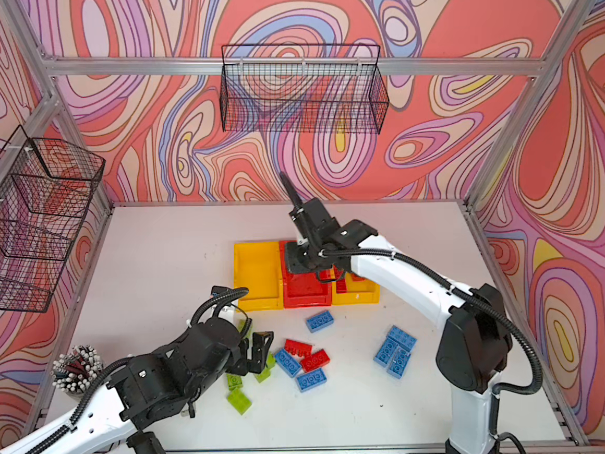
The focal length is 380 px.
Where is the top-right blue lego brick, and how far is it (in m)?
(398, 337), 0.926 m
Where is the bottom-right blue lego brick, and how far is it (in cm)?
(398, 365), 88.3 cm
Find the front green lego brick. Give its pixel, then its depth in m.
(242, 403), 0.826 m
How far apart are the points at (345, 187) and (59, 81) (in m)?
0.857
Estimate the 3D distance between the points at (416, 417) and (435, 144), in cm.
75.7
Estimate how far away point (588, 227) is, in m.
0.814
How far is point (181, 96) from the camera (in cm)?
101.5
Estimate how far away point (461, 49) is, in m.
0.934
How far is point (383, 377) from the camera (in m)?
0.880
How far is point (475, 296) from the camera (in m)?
0.522
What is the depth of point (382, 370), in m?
0.884
